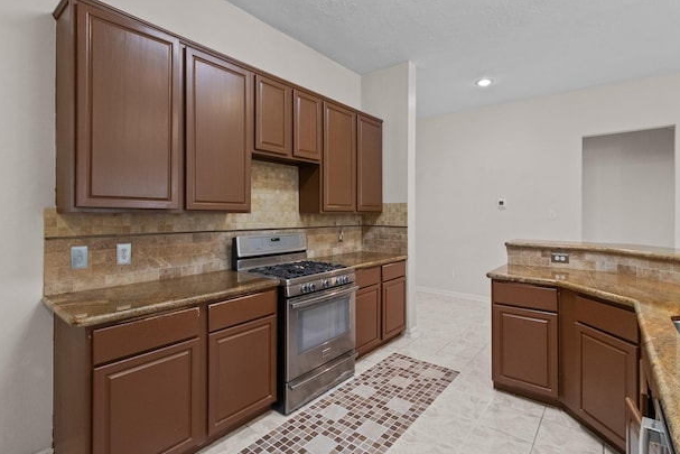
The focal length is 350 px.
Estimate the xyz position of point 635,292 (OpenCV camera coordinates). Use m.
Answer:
(1.65, 0.36, 1.99)

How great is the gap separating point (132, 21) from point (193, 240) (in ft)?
4.40

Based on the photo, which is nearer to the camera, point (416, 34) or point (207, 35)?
point (207, 35)

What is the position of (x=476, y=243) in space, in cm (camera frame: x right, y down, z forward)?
(205, 25, 531)

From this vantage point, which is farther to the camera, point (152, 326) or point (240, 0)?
point (240, 0)

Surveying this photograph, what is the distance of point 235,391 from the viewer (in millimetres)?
2048

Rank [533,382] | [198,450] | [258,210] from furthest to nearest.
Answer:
1. [258,210]
2. [533,382]
3. [198,450]

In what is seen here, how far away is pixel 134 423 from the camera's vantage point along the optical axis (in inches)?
63.9

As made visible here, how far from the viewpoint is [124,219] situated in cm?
213

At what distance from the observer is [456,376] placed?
9.50 ft

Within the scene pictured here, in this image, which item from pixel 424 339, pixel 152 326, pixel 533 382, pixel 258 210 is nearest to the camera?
pixel 152 326

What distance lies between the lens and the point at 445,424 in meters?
2.24

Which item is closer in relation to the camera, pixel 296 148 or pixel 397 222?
pixel 296 148

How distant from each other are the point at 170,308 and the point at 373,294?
1917 mm

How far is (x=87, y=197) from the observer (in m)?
1.72

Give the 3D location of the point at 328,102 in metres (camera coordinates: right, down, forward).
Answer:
(-0.10, -1.13, 3.19)

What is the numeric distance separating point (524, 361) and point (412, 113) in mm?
2582

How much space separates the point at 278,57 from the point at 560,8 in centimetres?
228

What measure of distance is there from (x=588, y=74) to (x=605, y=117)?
25.8 inches

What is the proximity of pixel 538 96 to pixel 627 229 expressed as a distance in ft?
6.90

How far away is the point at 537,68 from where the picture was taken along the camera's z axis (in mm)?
3871

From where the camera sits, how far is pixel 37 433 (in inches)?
72.2

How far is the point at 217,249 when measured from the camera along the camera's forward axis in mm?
2642
